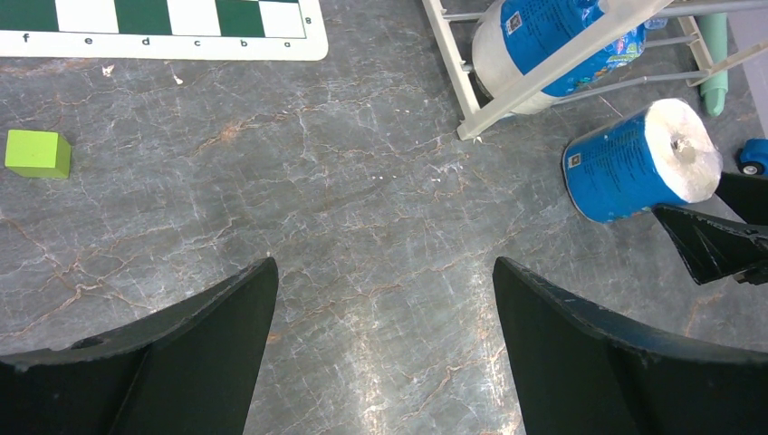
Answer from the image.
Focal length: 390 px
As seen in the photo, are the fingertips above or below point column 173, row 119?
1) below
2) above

1

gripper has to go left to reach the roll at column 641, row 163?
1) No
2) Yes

1

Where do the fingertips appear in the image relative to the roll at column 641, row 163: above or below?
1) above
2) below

2

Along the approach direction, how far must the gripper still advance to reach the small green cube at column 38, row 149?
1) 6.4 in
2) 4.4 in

2

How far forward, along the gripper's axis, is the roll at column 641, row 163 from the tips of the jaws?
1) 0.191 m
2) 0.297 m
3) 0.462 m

1

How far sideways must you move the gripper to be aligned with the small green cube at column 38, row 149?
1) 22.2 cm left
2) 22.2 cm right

1

